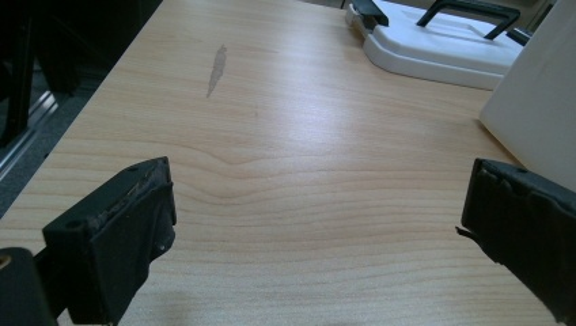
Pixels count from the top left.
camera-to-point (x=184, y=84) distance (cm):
22
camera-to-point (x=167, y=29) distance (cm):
28
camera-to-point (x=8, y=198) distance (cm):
86
